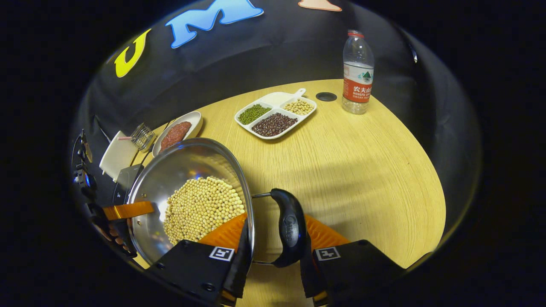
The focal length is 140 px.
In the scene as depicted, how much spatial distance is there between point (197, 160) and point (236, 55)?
1.399ft

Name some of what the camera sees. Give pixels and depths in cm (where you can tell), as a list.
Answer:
- water bottle (357, 72)
- pot (187, 170): 21.4 cm

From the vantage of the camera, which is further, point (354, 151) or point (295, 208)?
point (354, 151)

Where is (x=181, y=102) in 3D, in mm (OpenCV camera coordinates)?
(-408, -272, 454)

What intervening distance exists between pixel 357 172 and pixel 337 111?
0.17 metres

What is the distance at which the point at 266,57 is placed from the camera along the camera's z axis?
35.5cm

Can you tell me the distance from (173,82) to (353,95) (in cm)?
62.9

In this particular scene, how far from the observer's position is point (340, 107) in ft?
0.93

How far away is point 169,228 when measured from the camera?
0.528 feet

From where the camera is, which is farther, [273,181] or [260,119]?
[260,119]

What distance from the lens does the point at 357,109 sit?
9.57 inches

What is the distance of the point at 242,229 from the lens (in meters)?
0.10

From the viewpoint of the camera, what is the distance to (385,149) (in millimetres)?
182

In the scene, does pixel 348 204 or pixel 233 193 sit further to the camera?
pixel 233 193

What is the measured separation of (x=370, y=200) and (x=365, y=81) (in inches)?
9.45

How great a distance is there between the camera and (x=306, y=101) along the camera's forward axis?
0.990 feet

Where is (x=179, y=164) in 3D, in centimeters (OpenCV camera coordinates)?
(-17.1, 1.6, 20.6)

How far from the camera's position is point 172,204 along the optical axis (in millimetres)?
197
